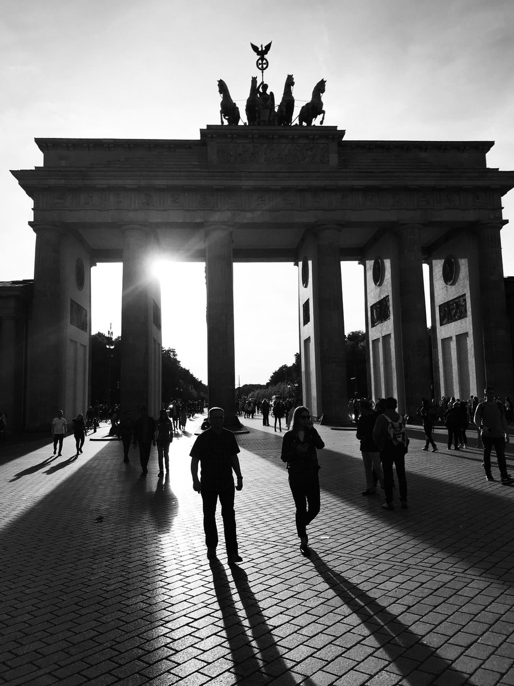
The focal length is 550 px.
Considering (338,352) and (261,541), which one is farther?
(338,352)

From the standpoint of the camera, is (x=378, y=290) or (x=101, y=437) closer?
(x=101, y=437)

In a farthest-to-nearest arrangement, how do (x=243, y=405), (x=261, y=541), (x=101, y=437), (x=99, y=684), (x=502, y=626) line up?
1. (x=243, y=405)
2. (x=101, y=437)
3. (x=261, y=541)
4. (x=502, y=626)
5. (x=99, y=684)

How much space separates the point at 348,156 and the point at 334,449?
2410cm

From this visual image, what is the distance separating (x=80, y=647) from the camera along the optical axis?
14.6 ft

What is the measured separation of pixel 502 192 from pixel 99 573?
37.0 m

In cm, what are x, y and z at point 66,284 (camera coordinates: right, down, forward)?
(-1207, -367, 3478)

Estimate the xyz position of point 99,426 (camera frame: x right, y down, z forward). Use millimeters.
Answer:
(-13712, 7242, 47844)

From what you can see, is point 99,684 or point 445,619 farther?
point 445,619

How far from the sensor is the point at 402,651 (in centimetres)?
420

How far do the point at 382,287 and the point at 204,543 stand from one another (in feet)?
113

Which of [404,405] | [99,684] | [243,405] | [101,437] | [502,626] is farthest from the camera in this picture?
[243,405]

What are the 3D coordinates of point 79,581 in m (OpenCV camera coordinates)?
(-2.02, 2.70, 6.22)

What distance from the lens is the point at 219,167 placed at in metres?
36.0

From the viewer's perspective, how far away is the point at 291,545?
7.48 m

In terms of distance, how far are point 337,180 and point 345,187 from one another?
27.9 inches

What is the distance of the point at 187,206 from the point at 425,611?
32.3m

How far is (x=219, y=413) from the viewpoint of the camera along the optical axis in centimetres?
723

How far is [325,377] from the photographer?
34.9 metres

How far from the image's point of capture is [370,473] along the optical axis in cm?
1118

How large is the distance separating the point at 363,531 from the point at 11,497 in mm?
7897

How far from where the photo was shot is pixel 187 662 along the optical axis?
163 inches

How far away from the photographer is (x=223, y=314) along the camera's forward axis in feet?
113
